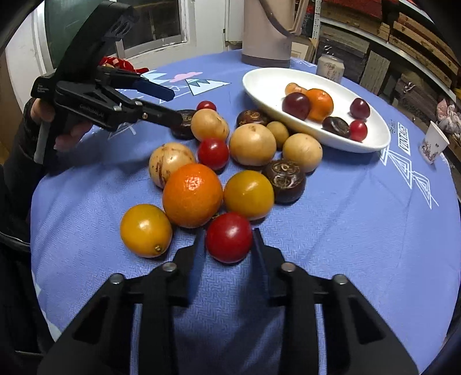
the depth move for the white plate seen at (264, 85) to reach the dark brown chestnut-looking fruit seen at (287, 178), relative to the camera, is closer
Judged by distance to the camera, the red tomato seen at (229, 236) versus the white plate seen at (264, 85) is closer.
